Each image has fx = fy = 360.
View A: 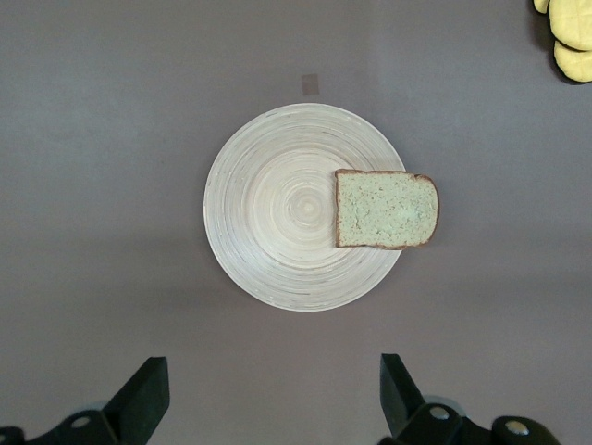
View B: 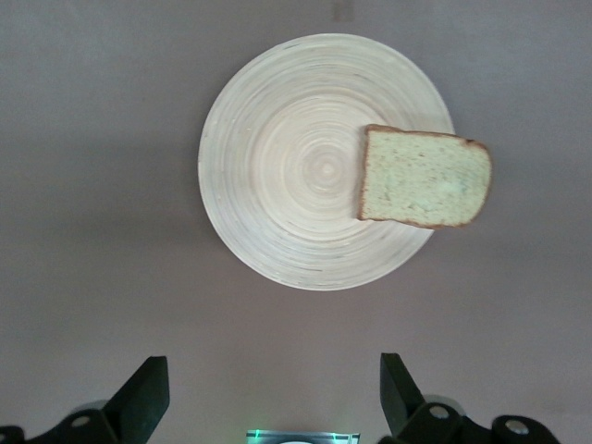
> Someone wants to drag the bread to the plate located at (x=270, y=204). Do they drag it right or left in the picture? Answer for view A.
left
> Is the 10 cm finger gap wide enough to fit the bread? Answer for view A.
no
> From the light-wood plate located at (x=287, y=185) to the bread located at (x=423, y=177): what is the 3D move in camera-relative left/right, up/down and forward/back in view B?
right: 15.8 cm; up: 0.4 cm; back: 4.1 cm
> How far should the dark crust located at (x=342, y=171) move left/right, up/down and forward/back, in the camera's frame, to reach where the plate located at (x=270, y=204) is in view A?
left: 10.7 cm; down: 4.7 cm; forward: 2.6 cm
